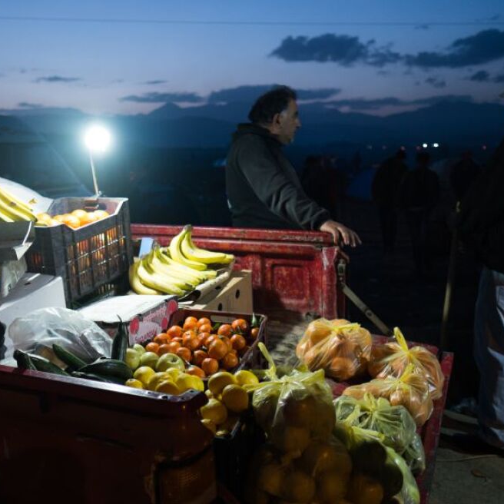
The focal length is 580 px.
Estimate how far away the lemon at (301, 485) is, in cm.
230.1
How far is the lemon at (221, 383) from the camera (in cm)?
267.0
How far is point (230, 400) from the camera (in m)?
2.56
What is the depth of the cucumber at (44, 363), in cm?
249.9
